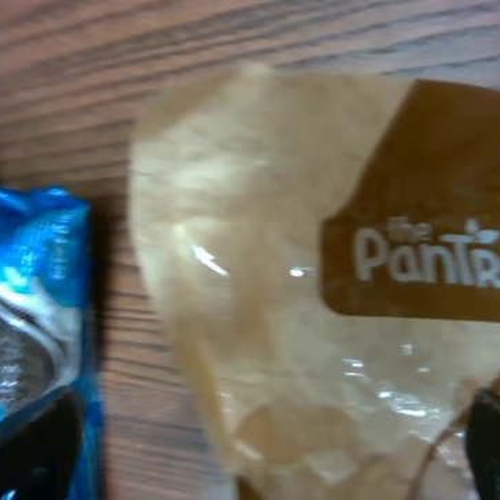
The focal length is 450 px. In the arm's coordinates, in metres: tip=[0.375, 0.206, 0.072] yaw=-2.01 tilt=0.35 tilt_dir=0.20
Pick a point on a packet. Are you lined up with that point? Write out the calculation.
Packet: at (409, 249)
Going straight down, the gripper lands at: (315, 311)
Error right in the picture ≈ 0.032 m
Error up in the picture ≈ 0.025 m
Picture right, in the arm's axes = (cos(yaw), sin(yaw)) = (cos(-2.01), sin(-2.01)) = (-0.425, -0.905)
Picture up, in the arm's axes = (-sin(yaw), cos(yaw)) = (0.905, -0.425)
Move = error right * picture right + error up * picture up = 0.032 * (-0.425, -0.905) + 0.025 * (0.905, -0.425) = (0.009, -0.040) m
Goal = tip + move = (0.375, 0.206) + (0.009, -0.040) = (0.384, 0.166) m
Length of the move = sqrt(0.009^2 + (-0.040)^2) = 0.041 m
Lined up (within 0.02 m)? 0.041 >= 0.02, so no
